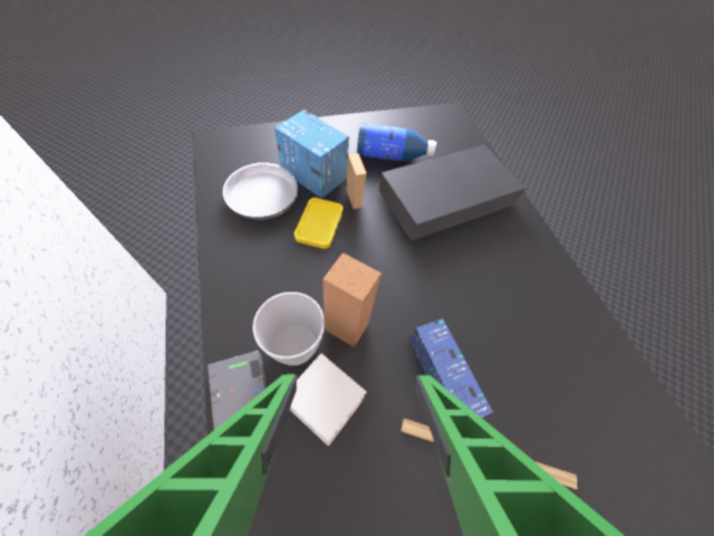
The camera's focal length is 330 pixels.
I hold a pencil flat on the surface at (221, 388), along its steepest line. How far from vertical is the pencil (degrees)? 90°
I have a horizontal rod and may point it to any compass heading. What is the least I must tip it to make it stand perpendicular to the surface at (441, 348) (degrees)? 90°
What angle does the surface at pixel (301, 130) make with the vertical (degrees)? 90°
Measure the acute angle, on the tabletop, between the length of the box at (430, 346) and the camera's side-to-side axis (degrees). 69°
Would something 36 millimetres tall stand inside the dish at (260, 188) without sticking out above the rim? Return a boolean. false
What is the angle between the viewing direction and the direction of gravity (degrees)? 32°
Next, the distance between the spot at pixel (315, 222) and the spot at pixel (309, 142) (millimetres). 136 millimetres
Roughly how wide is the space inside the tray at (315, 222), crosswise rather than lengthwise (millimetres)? 57 millimetres
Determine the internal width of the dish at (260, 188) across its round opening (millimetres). 127 millimetres
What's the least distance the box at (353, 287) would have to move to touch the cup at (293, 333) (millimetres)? 5 millimetres
